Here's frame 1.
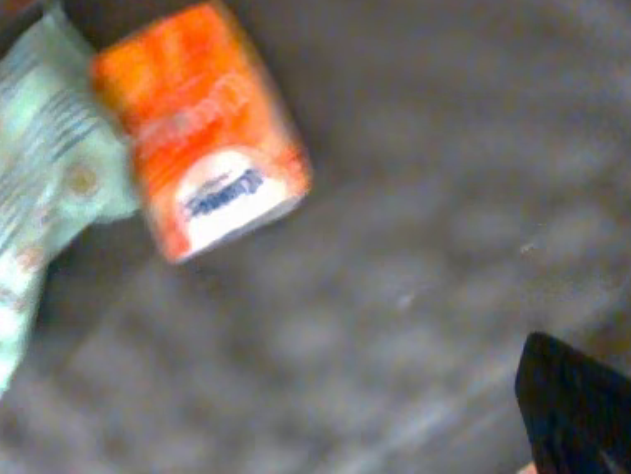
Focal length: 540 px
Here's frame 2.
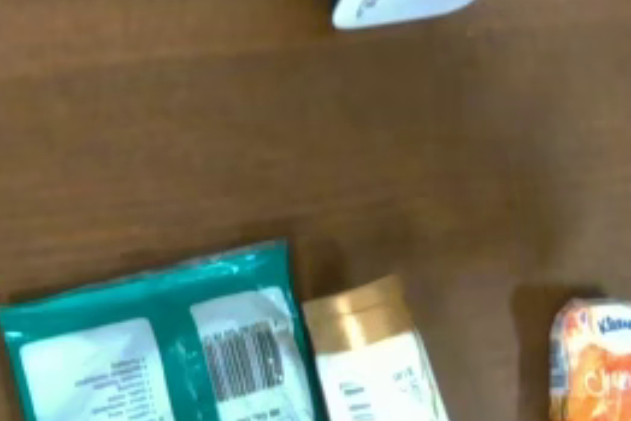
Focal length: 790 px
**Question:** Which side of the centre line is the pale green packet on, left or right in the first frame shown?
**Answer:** Left.

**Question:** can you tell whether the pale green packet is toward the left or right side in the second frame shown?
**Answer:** Left.

